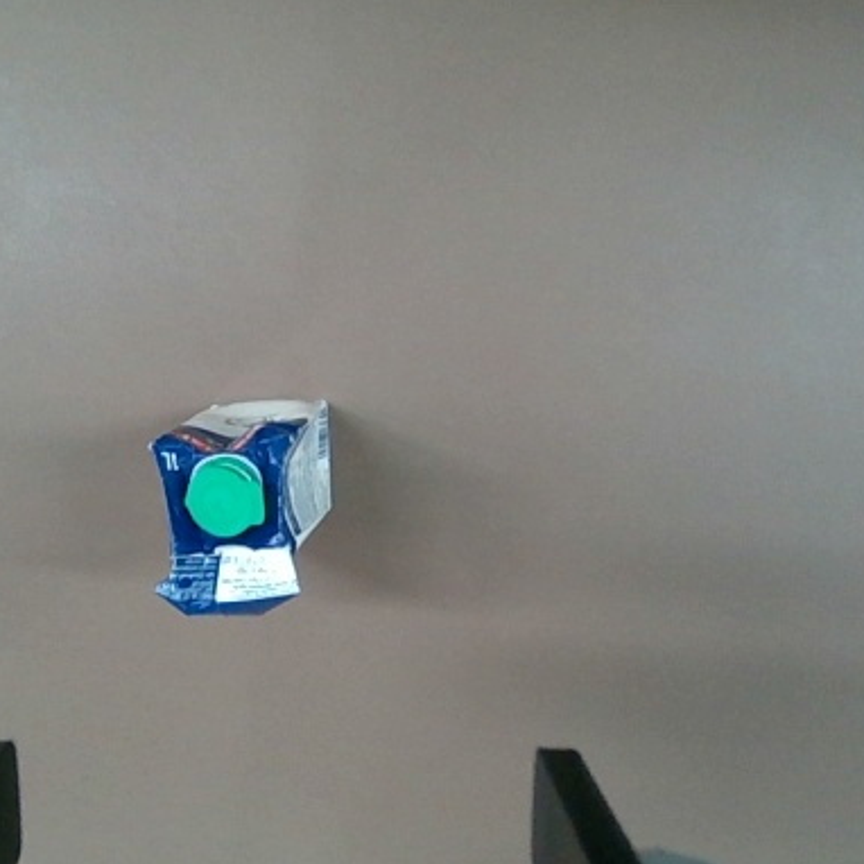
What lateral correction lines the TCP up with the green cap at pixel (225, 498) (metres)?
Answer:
left 0.036
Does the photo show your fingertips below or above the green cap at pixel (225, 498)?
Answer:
below
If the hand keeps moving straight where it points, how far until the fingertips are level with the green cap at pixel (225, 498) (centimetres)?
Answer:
20.2
